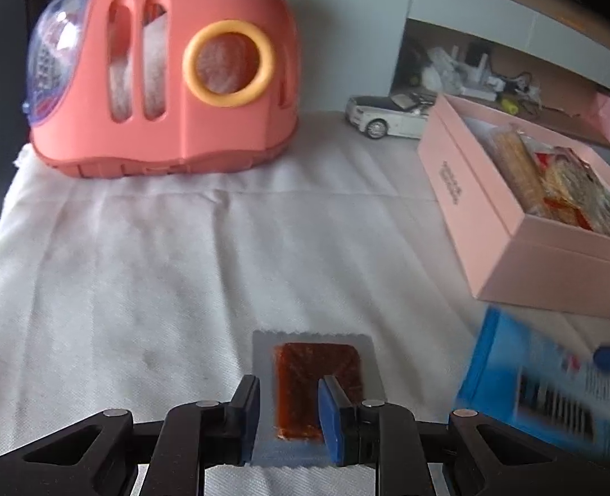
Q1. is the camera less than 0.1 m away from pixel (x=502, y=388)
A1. no

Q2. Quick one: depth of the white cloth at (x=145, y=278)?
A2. I'd estimate 0.22 m.

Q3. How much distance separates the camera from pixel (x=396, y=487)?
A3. Roughly 0.07 m.

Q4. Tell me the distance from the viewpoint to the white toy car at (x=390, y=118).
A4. That's 0.41 m.

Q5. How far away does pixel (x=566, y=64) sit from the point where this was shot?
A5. Approximately 1.53 m.

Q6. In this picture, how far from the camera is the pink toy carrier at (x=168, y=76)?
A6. Somewhere near 0.24 m.

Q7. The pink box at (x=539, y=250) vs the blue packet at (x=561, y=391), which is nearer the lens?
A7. The blue packet, it seems.

